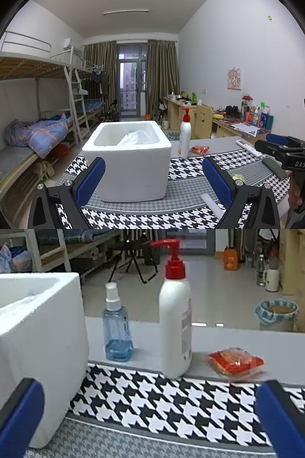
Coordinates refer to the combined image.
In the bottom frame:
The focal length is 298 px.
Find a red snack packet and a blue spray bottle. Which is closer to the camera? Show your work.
Red snack packet: pixel (236, 361), depth ~ 41.4 cm
Blue spray bottle: pixel (116, 330), depth ~ 46.7 cm
Compare the depths: 41.4 < 46.7
Answer: red snack packet
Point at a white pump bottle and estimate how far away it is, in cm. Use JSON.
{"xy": [176, 320], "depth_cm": 39.3}
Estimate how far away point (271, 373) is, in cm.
41.6
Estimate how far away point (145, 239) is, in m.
3.353
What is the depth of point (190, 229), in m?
3.995
